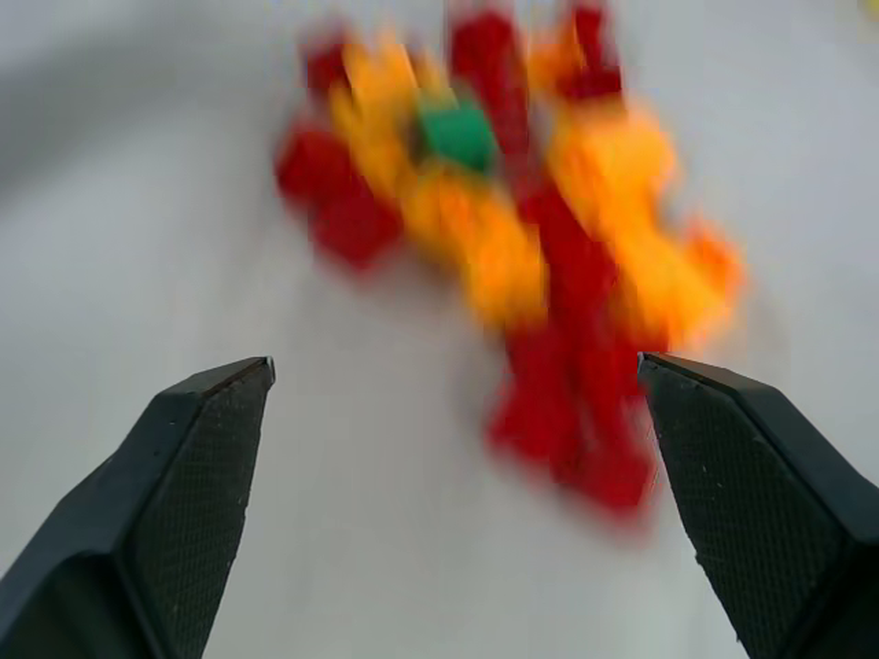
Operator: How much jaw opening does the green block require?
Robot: 3.1 centimeters
